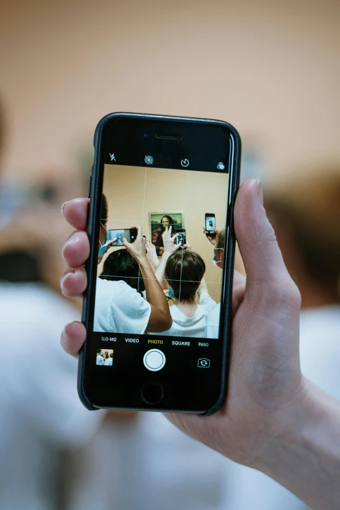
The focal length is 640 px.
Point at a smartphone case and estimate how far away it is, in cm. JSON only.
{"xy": [226, 263], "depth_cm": 30.5}
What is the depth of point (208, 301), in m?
0.305
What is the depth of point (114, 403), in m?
0.294
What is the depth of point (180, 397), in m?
0.297
